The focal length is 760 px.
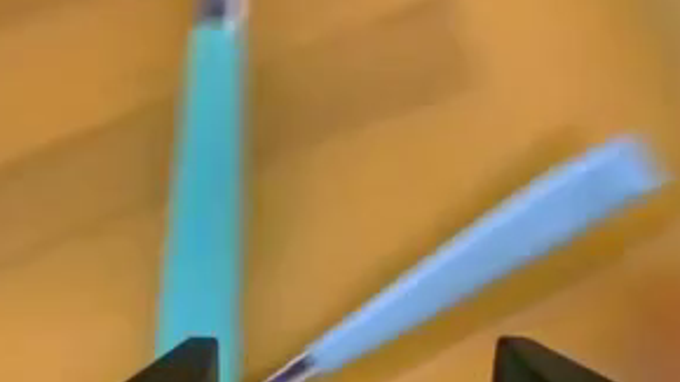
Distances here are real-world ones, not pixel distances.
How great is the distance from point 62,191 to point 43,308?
28 mm

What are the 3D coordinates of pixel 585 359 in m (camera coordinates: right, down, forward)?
(0.063, 0.044, 0.198)

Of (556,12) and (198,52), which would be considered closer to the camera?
(198,52)

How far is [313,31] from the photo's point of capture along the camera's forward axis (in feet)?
0.558

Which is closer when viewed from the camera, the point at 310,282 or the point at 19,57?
the point at 19,57

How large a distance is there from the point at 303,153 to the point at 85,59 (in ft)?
0.171

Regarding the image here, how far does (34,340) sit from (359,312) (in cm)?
7.7

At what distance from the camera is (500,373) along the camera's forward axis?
10.4 centimetres

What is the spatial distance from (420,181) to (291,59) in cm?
4.1

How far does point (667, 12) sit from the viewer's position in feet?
0.604

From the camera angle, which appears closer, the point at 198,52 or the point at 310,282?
the point at 198,52

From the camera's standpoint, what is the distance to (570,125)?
0.607ft

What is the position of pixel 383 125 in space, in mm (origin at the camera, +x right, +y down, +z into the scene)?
(10, -15, 177)

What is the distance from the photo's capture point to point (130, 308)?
174mm

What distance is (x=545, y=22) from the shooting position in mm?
179

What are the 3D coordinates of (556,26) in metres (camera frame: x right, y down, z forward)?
(0.049, -0.037, 0.180)

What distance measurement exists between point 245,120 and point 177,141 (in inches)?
0.63

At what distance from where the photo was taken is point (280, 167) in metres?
0.174

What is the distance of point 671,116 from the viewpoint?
0.189m

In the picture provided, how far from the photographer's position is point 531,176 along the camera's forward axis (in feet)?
0.609

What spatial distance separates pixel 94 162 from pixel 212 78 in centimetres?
3.4
